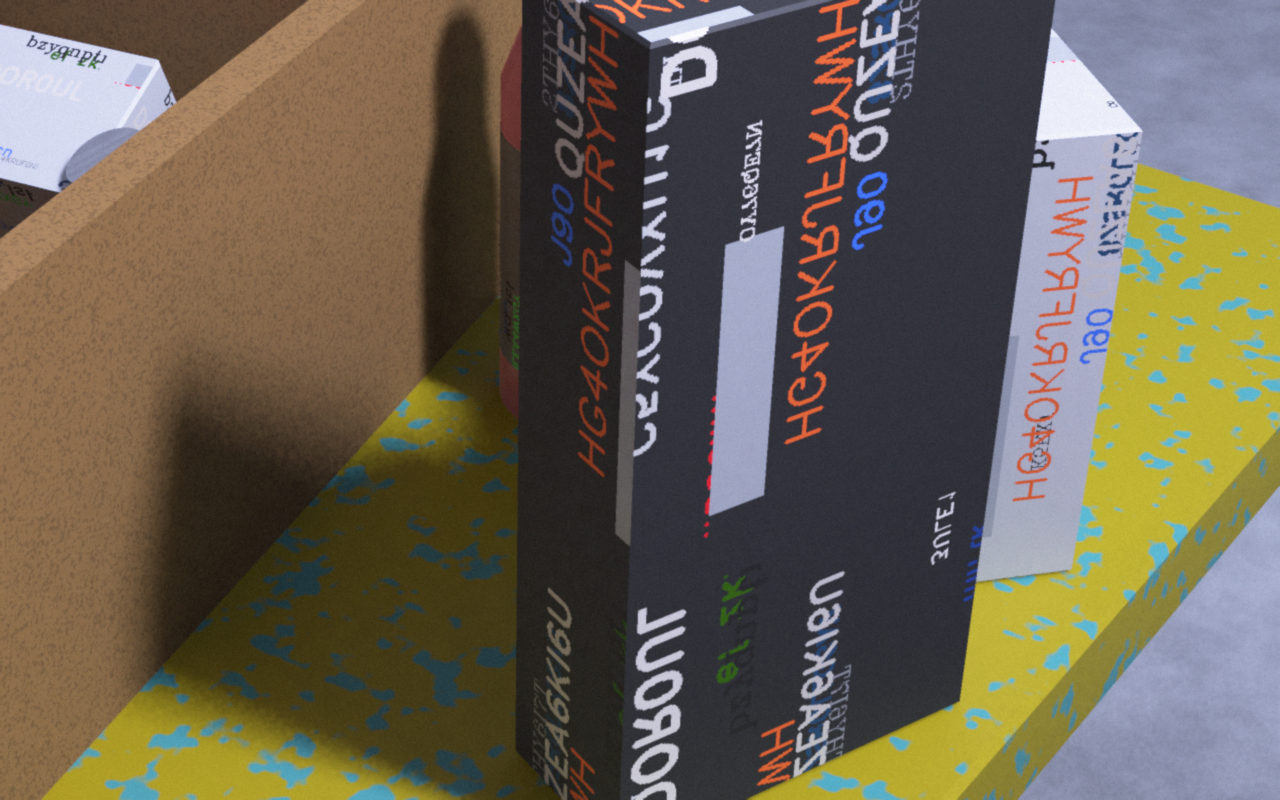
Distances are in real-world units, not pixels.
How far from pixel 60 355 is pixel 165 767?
0.325 feet

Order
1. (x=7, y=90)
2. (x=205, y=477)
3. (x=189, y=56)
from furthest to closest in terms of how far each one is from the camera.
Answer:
(x=189, y=56)
(x=7, y=90)
(x=205, y=477)

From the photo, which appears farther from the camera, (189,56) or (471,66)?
(189,56)

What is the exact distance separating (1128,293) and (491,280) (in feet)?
0.599

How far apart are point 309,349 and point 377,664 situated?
8.0 cm

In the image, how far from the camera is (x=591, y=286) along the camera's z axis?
0.454 m

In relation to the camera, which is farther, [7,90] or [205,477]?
[7,90]

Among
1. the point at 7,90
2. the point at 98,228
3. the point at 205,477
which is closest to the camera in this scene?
the point at 98,228

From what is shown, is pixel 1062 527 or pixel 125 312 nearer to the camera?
pixel 125 312

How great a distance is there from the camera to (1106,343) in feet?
1.860

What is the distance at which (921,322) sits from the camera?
0.489m

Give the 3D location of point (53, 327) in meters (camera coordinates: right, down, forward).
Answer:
(-0.114, -0.014, 0.484)

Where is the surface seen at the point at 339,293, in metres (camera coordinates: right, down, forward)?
(-0.073, -0.026, 0.603)

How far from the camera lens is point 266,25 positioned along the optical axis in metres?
0.691

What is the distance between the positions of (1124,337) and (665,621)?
25.2 centimetres

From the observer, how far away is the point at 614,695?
1.621 ft

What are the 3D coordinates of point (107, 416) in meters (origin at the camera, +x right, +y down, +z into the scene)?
(-0.109, 0.003, 0.512)

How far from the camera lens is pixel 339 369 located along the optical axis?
0.613m

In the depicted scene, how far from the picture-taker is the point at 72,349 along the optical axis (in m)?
0.493

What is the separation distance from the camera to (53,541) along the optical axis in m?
0.504

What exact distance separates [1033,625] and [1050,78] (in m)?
0.128

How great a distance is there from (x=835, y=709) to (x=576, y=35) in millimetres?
173

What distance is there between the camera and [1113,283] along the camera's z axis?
1.831 ft
